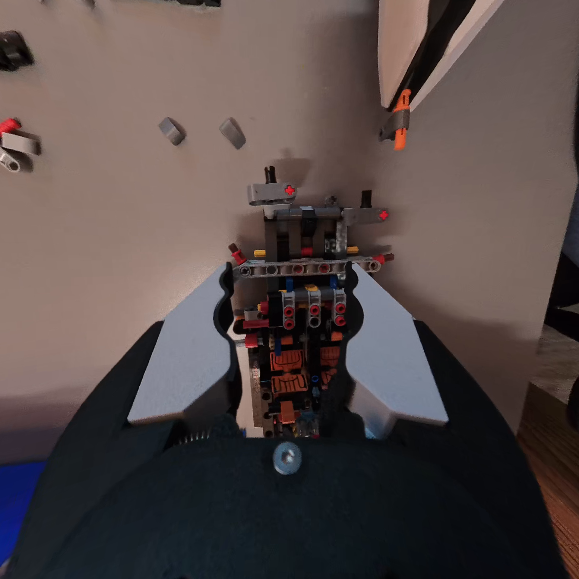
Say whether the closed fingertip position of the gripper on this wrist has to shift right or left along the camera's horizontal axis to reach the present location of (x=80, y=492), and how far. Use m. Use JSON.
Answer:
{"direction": "left", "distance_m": 0.041}

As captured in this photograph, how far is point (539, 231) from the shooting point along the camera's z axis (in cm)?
18.2

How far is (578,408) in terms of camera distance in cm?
22.2

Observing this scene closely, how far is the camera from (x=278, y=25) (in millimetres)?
139

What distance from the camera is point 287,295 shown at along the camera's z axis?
145 millimetres

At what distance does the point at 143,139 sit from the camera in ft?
0.48

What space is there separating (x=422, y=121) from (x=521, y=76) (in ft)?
0.22

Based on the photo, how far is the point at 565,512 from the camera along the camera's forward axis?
30.7cm

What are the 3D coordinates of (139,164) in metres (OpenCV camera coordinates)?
(-0.094, -0.078, 0.151)

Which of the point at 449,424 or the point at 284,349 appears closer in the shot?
the point at 449,424

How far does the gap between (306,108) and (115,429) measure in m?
0.18

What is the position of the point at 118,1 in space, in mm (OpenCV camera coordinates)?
(-92, -155, 131)

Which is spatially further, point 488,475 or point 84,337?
point 84,337

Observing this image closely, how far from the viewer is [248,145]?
0.15 metres

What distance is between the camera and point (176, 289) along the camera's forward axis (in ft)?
0.57

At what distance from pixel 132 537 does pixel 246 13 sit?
218 millimetres

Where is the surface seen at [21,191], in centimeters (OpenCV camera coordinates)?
(-16.5, -6.1, 15.0)

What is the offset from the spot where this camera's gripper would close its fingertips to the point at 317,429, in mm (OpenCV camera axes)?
(17, 101, -3)

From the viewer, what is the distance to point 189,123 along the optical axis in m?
0.15

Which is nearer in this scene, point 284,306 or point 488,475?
point 488,475

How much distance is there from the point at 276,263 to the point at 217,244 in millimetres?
50

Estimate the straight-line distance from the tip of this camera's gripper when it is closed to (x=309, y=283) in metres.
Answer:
0.02

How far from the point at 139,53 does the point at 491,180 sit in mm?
235

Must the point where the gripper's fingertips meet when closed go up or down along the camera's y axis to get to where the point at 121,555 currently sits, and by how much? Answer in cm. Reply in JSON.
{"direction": "down", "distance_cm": 5.7}

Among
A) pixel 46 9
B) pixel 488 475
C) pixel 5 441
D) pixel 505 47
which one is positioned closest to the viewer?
pixel 488 475

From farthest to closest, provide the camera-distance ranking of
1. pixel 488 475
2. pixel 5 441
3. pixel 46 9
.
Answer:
1. pixel 5 441
2. pixel 46 9
3. pixel 488 475

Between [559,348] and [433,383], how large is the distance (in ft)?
5.57
